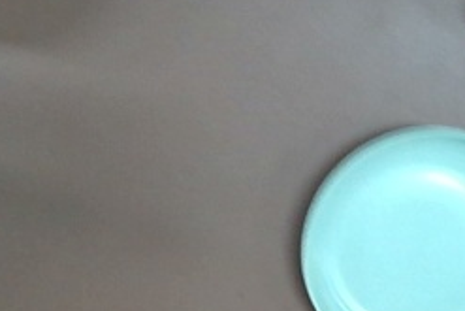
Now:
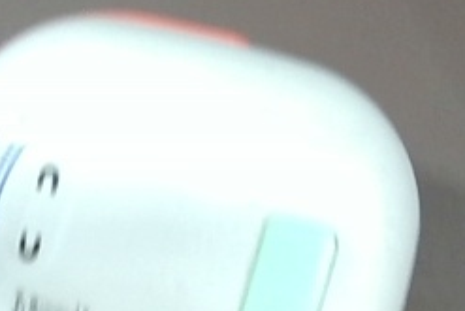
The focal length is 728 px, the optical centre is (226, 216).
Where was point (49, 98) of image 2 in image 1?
out of view
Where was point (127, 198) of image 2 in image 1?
out of view
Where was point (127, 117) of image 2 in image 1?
out of view
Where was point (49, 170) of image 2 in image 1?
out of view
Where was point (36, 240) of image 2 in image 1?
out of view
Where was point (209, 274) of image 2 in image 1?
out of view
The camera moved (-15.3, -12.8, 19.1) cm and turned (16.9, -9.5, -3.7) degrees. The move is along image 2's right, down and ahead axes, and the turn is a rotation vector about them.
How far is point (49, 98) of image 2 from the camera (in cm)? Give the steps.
Match in image 1: out of view, so can't triangulate
Depth by eye ≈ 27.3 cm
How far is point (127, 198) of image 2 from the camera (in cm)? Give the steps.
Match in image 1: out of view, so can't triangulate
Depth by eye ≈ 26.4 cm
